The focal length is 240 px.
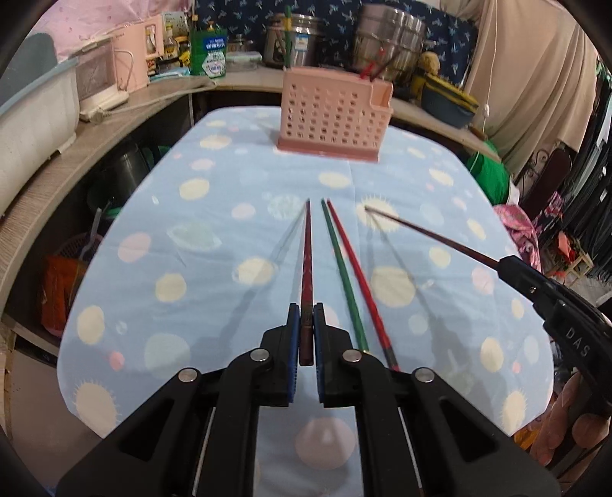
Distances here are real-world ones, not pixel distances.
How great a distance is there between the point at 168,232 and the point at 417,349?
307 mm

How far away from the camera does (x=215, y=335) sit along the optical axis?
0.619 ft

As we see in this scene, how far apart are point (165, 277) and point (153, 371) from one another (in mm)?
99

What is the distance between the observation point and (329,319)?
0.21 meters

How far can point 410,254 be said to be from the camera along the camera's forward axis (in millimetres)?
276

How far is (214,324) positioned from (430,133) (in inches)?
33.18

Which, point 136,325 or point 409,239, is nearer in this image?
point 136,325

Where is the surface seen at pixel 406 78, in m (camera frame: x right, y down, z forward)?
(0.401, -0.675, 0.693)

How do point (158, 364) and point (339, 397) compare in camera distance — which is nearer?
point (339, 397)

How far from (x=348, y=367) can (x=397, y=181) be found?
370 mm

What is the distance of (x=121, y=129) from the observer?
11.35 inches

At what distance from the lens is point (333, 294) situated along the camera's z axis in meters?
0.23

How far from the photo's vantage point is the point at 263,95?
1.989 feet

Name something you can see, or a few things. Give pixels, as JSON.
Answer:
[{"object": "dark red chopstick", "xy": [307, 252]}]

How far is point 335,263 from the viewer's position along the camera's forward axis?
0.26 m

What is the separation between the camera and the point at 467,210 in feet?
1.19

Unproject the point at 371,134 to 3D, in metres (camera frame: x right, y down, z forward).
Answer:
(0.113, -0.198, 0.365)

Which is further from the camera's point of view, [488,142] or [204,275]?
[488,142]
